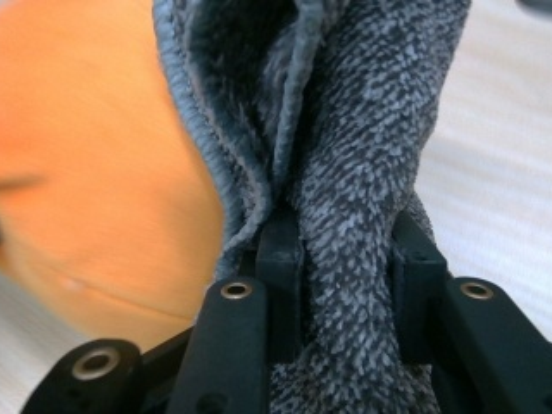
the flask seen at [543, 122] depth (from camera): Not in the image.
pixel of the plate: No plate in this image.
grey cloth (x, y): [342, 130]
the surface at [233, 37] vs the surface at [102, 195] nearer: The surface at [233, 37].
the surface at [323, 75] observed depth: 0.080m.
